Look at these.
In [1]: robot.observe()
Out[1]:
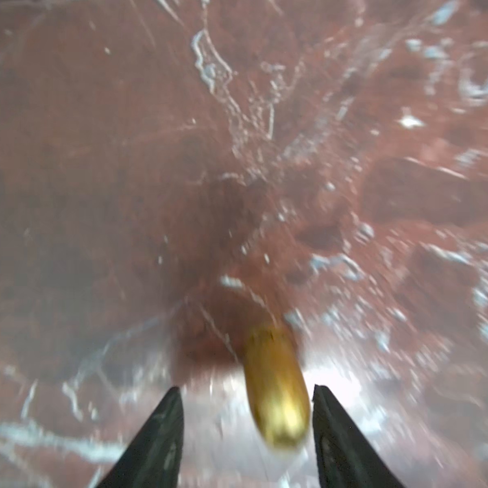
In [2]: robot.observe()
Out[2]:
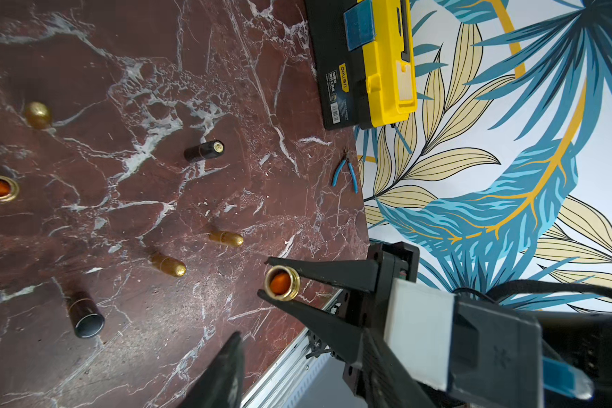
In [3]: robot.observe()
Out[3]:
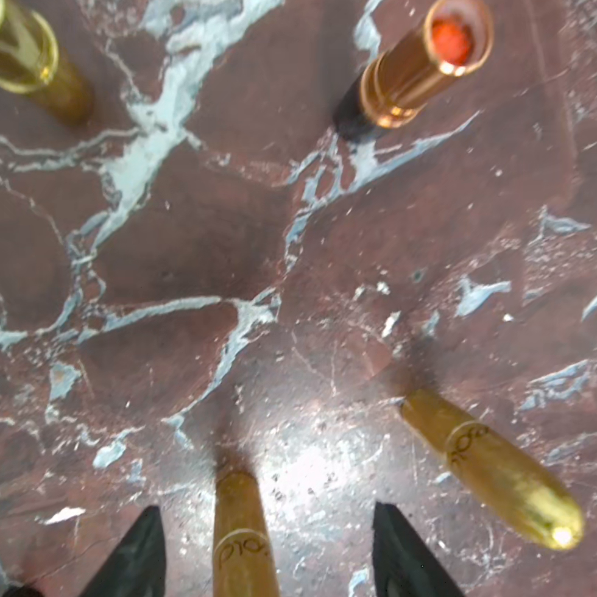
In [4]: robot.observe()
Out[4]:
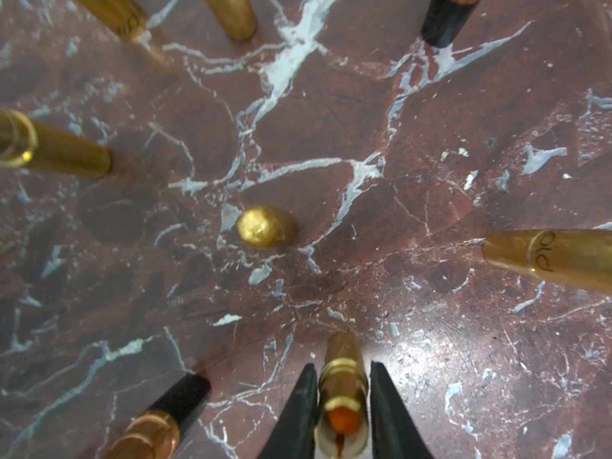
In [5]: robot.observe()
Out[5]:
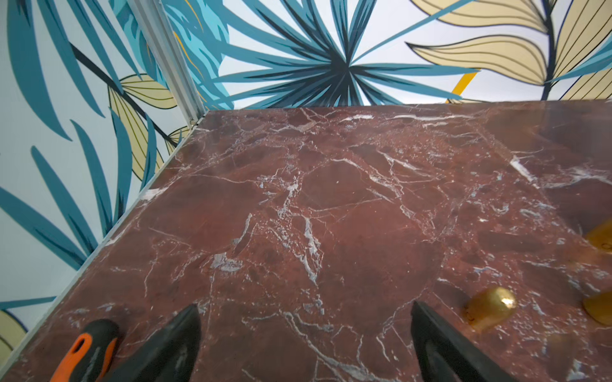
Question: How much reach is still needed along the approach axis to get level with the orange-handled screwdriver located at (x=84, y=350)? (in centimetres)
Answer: About 2.0 centimetres, forward only.

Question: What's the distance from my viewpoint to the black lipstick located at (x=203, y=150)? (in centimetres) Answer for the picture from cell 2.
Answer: It's about 29.7 centimetres away.

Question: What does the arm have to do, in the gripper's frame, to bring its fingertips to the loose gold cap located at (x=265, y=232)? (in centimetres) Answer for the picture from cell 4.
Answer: 3.0 centimetres left, 4.1 centimetres up and 2.6 centimetres forward to get there.

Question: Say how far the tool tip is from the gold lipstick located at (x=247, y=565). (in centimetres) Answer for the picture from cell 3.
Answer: 3.3 centimetres away.

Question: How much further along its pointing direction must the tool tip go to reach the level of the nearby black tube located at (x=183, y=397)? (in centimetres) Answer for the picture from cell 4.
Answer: Roughly 0.9 centimetres ahead of the tips.

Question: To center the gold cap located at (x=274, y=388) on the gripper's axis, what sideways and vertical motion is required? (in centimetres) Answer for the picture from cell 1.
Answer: Roughly 0.7 centimetres right and 2.0 centimetres up.

